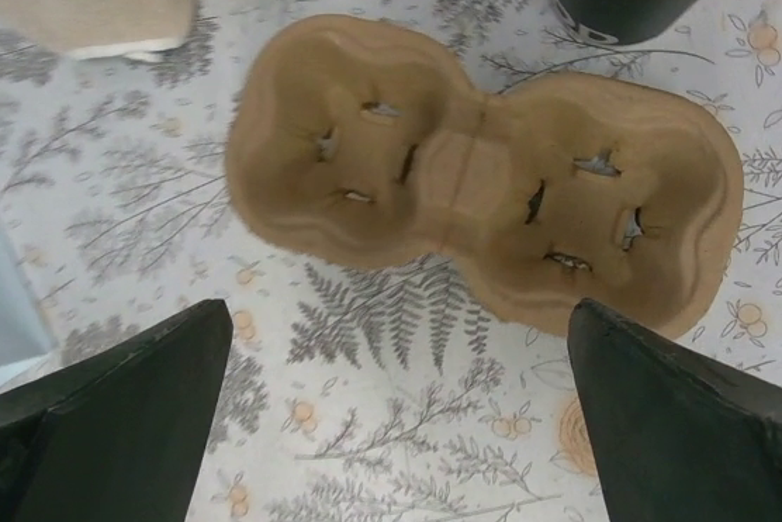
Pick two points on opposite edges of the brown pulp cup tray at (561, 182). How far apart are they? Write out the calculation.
Physical size ≈ 21.4 cm
Edge pixels: (236, 121), (731, 243)
Size in pixels = sqrt((731 - 236)^2 + (243 - 121)^2) = 510 px
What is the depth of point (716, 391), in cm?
8.9
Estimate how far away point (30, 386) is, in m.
0.09
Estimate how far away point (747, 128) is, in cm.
28.5
